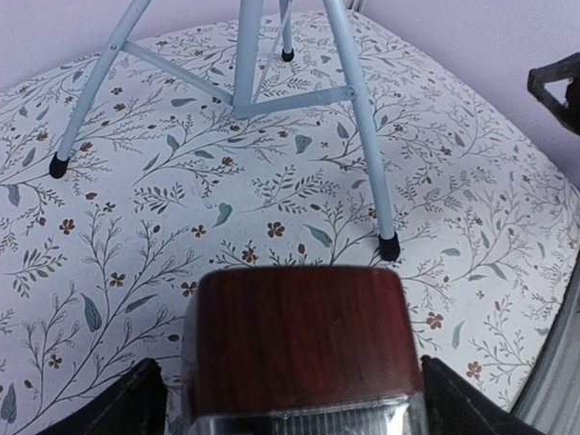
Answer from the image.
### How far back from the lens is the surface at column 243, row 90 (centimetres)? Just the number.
29.3

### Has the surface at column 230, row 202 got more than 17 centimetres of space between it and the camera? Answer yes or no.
Yes.

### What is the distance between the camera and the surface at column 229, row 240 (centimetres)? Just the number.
27.8

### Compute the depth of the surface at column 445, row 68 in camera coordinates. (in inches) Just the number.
24.5

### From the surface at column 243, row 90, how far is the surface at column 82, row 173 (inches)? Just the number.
7.4

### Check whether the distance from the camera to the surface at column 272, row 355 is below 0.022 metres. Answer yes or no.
No.

